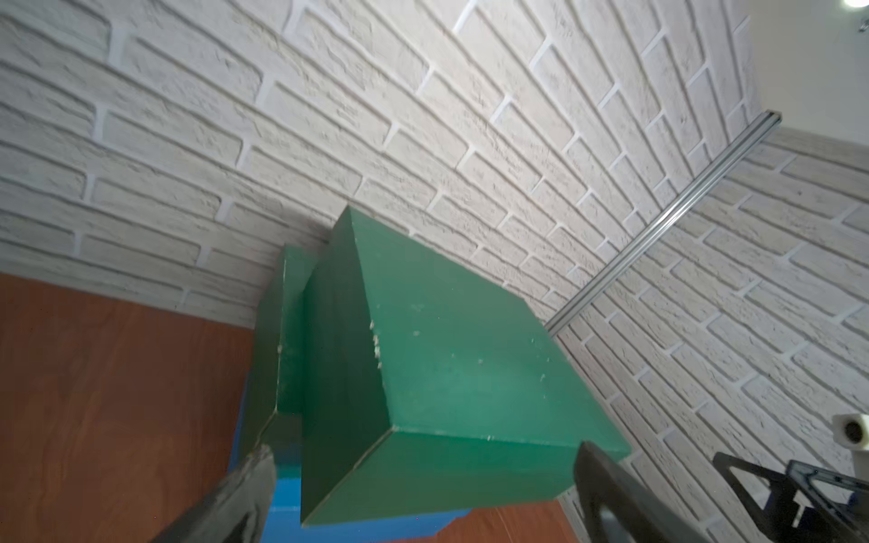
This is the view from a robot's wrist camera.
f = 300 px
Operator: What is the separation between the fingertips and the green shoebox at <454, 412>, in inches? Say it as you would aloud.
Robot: Four inches.
